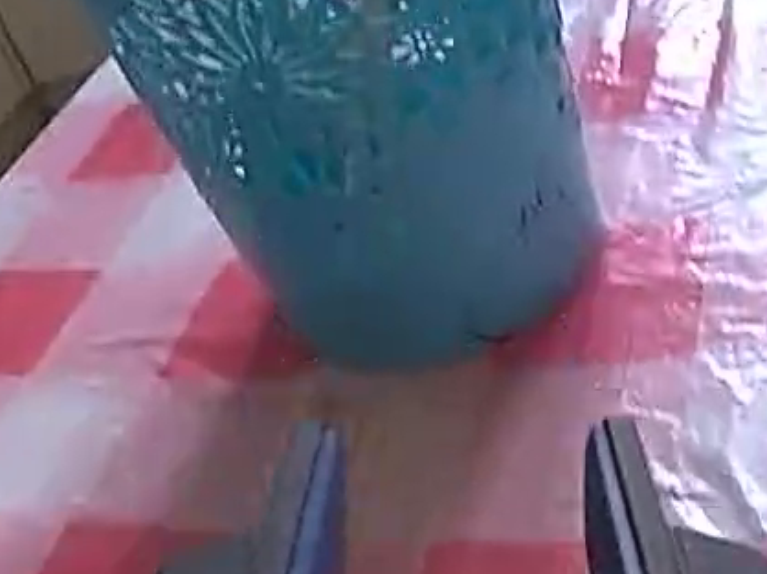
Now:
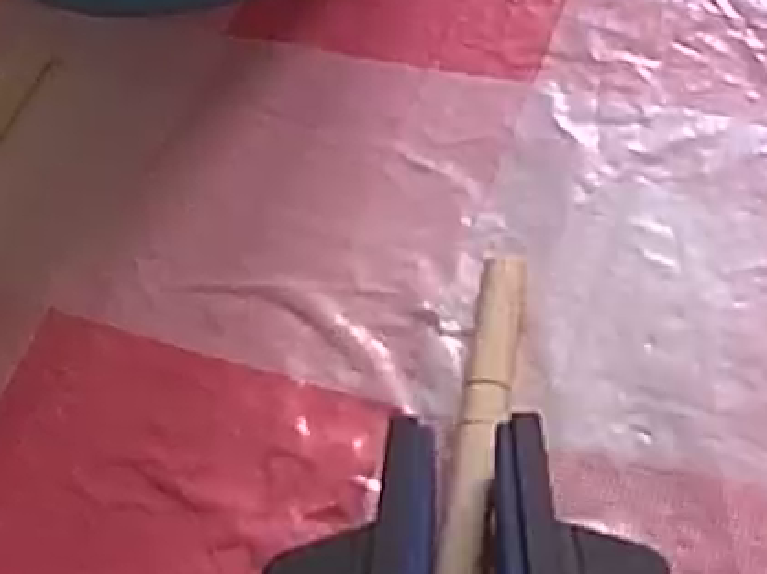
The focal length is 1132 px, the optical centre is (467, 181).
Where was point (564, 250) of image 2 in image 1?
[735, 441]
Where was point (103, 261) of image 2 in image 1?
[459, 509]
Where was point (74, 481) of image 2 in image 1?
out of view
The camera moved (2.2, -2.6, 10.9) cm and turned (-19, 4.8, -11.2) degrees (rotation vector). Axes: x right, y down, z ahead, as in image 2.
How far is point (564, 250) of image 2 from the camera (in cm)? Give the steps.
In image 1: (735, 441)
Lens distortion: too large to triangulate
Depth ≈ 15.0 cm
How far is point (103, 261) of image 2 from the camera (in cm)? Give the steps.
In image 1: (459, 509)
Lens distortion: too large to triangulate
Depth ≈ 15.8 cm
